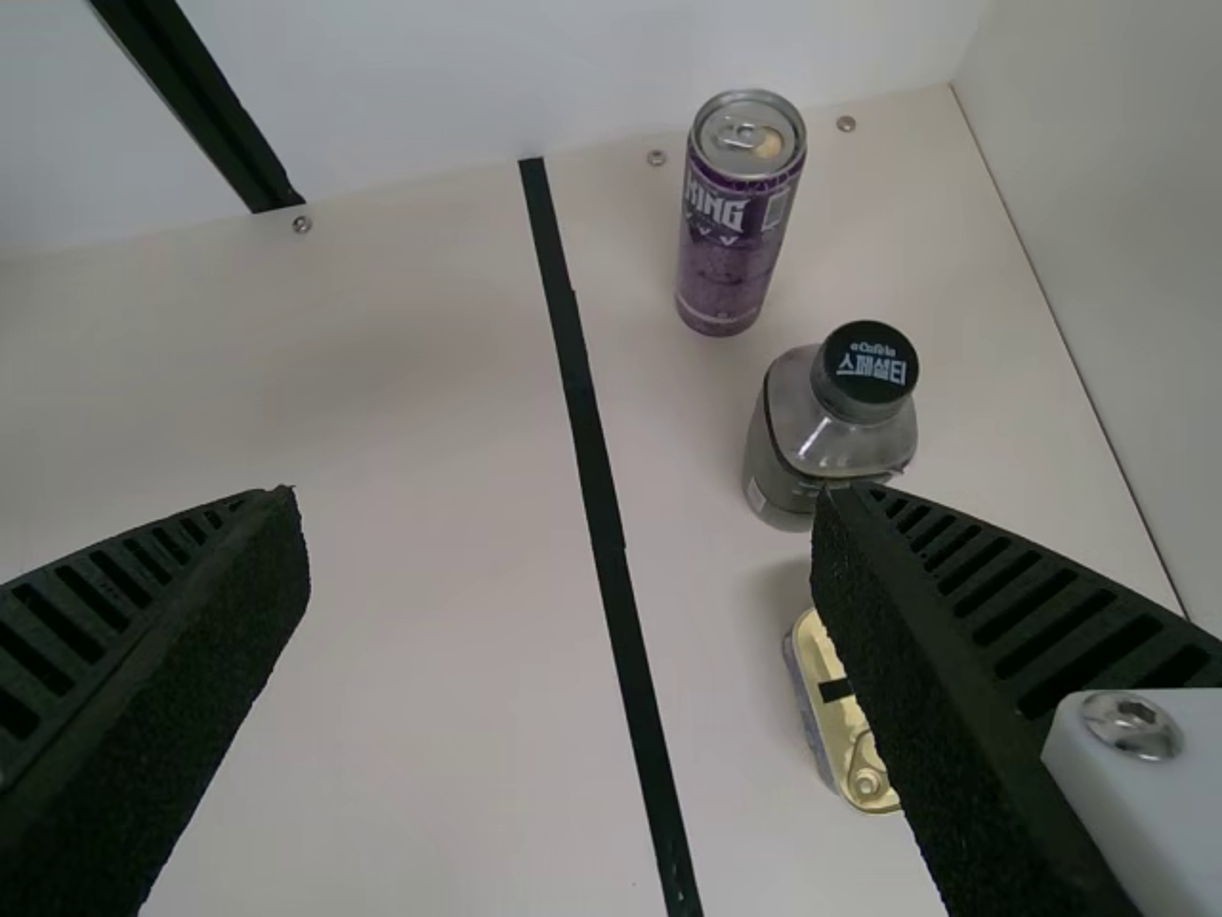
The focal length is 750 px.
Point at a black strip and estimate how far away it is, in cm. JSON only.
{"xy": [155, 33], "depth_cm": 39.8}
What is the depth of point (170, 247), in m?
0.53
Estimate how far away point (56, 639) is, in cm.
7.3
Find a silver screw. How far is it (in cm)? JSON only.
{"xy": [1127, 721], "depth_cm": 5.9}
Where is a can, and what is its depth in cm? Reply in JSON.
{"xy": [749, 134], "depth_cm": 35.3}
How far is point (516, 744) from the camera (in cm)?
41.0
